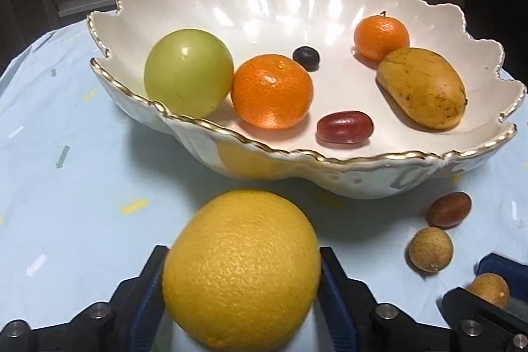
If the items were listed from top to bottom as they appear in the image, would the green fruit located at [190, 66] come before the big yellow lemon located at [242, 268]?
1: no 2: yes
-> 2
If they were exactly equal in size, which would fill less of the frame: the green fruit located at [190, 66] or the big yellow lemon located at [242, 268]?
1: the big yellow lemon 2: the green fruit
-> 2
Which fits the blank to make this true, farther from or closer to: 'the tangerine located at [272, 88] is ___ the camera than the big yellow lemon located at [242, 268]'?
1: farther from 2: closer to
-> 1
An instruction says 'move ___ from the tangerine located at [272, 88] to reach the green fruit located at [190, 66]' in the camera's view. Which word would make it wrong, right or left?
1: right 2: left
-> 1
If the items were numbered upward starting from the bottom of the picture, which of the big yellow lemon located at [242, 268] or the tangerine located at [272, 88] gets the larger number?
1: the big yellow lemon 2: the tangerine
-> 2
